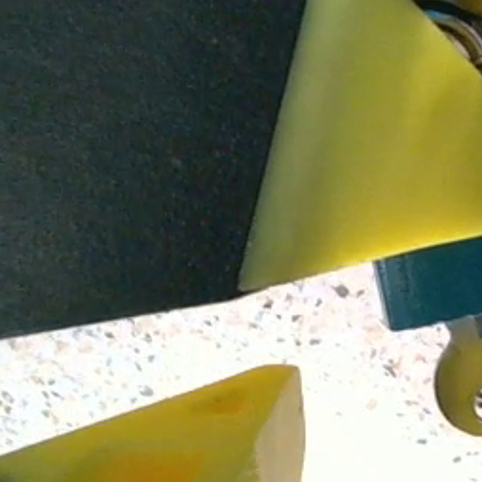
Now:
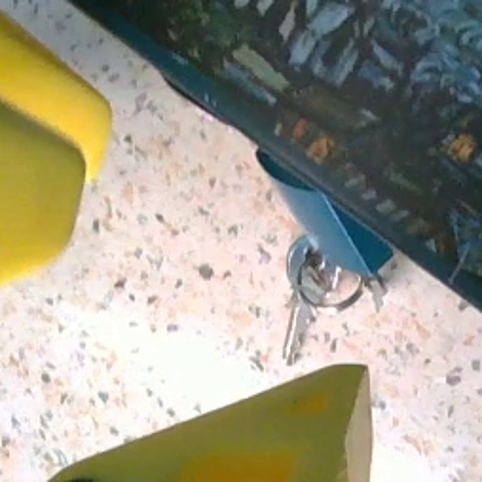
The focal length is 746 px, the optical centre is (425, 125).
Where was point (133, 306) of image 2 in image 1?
[281, 323]
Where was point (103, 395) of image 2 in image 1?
hidden
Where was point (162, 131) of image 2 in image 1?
hidden
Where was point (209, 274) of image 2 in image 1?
[346, 292]
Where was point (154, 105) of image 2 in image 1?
hidden
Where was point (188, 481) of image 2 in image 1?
on the gripper
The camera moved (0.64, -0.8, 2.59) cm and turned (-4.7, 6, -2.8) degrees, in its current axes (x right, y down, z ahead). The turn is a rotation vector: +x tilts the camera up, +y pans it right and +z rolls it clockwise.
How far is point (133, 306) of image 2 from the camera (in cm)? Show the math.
In image 1: (281, 323)
Lens distortion: small
With the camera's turn undone = (281, 323) rotated by (4.7, -6, 2.8) degrees = (193, 254)
Disparity in x = 193 − 133 = 60 px
Pixels from centre = 193 − 425 = -232 px
Depth = (focal length × move right − pixels from centre × move ahead) / disparity = (746 × 0.64 − (-232) × 2.59) / 60 = (477.44 − (-600.88)) / 60 = 1078.32 / 60 = 18.0 cm
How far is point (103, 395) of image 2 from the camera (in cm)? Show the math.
In image 1: hidden, so can't triangulate
Depth by eye ≈ 18.0 cm
